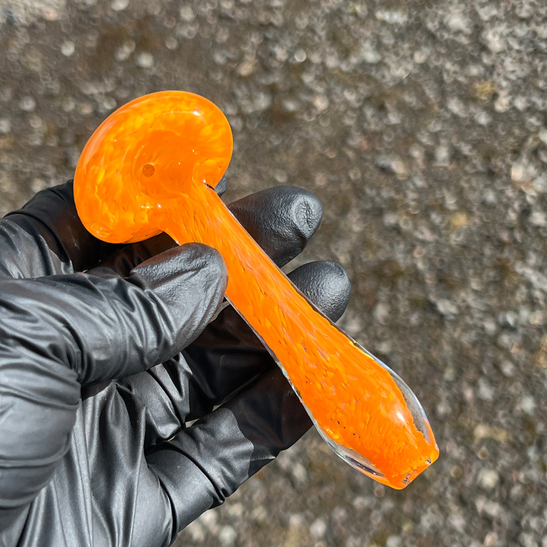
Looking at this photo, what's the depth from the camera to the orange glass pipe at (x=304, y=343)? 20.4 cm.
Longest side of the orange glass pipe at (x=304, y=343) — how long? 11.5 cm.
